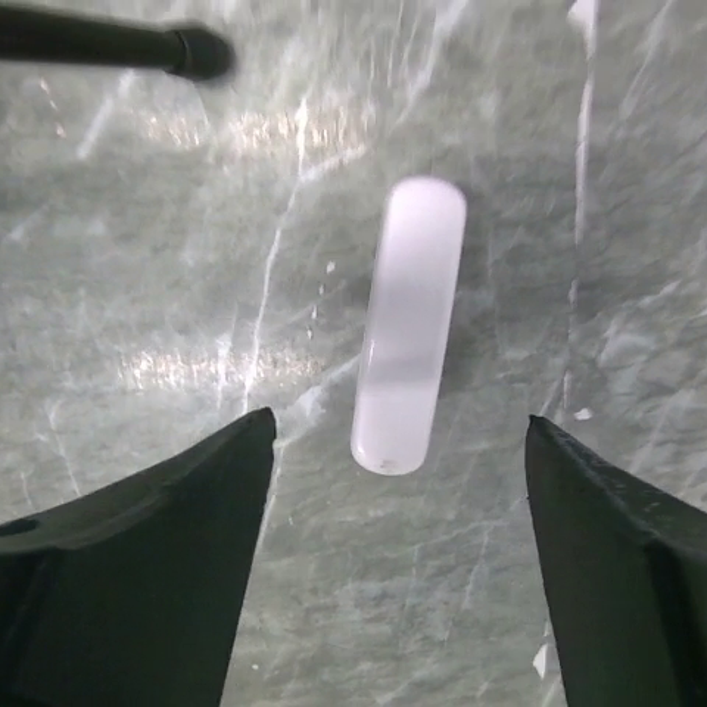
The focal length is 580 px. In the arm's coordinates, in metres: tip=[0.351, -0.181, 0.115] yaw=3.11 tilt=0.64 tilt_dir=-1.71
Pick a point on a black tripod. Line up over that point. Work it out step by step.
Black tripod: pixel (6, 33)
Going straight down, the gripper lands at: (393, 372)
Offset right in the picture ≈ -0.090 m
Offset up in the picture ≈ 0.093 m
Picture right, in the arm's axes = (cos(yaw), sin(yaw)) = (cos(3.11), sin(3.11)) = (-1.000, 0.032)
Picture up, in the arm's axes = (-sin(yaw), cos(yaw)) = (-0.032, -1.000)
Move = offset right · picture right + offset up · picture up = -0.090 · (-1.000, 0.032) + 0.093 · (-0.032, -1.000) = (0.087, -0.096) m
Target = tip + move = (0.351, -0.181) + (0.087, -0.096) = (0.438, -0.277) m
Distance to move = √(0.087² + (-0.096)²) = 0.130 m
Lined up to begin with (within 0.02 m)? 0.130 ≥ 0.02, so no
